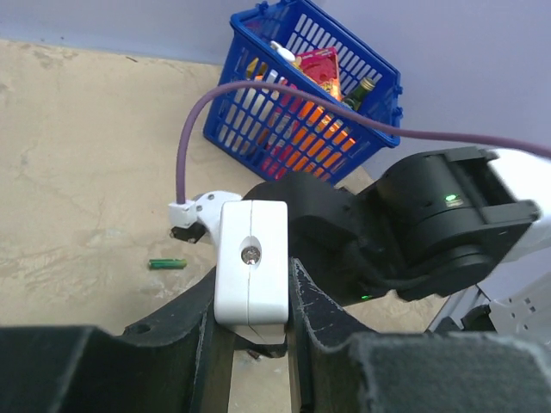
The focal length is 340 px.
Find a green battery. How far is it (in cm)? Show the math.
Location: (159, 262)
Edges: (148, 264), (186, 264)
Apparent span = 186 - 148 = 38 px
True span: about 4.4 cm
Distance from the camera = focal length * true span / apparent span = 340 * 4.4 / 38 = 39.4 cm
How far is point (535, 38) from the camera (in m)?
0.599
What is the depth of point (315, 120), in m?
0.488
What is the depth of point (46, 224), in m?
0.357
